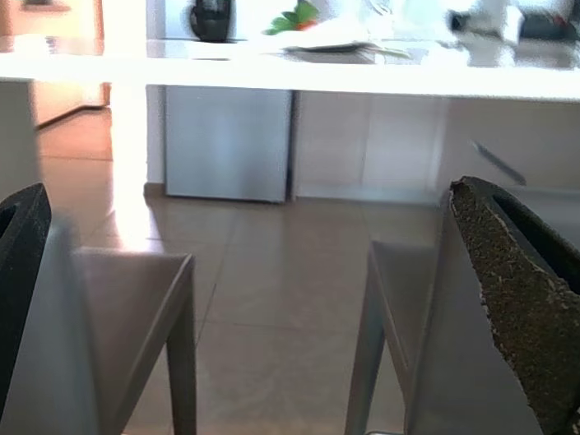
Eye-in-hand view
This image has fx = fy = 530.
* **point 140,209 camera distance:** 246 cm.
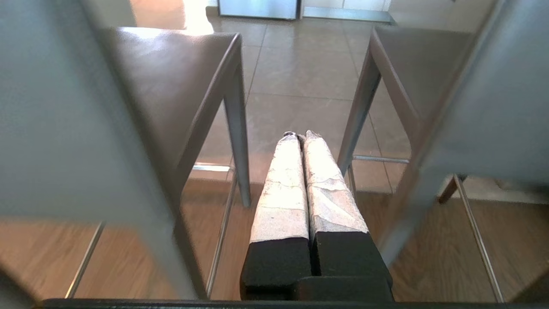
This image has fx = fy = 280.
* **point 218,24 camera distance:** 207 cm.
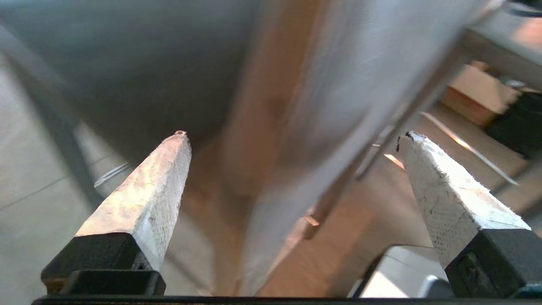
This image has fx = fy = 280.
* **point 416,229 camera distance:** 93 cm.
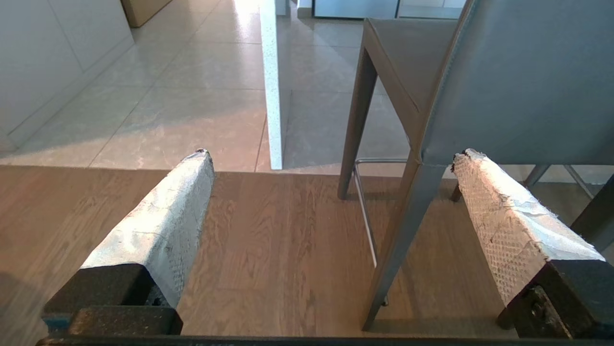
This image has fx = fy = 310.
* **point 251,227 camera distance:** 95 cm.
